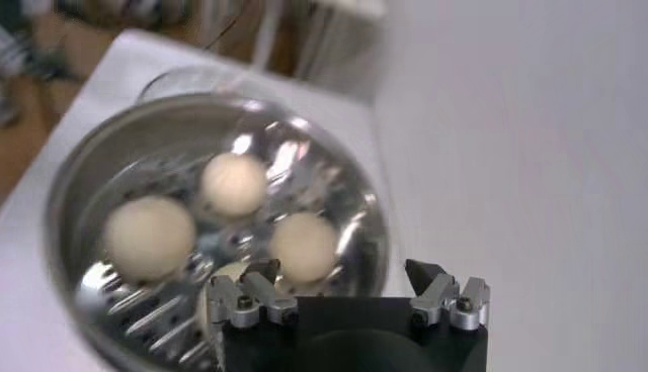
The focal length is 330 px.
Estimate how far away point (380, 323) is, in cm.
14.8
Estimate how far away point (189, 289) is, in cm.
31.0
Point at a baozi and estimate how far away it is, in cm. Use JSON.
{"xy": [150, 235], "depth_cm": 28.0}
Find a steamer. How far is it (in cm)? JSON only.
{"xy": [80, 172], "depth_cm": 27.9}
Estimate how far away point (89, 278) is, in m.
0.283
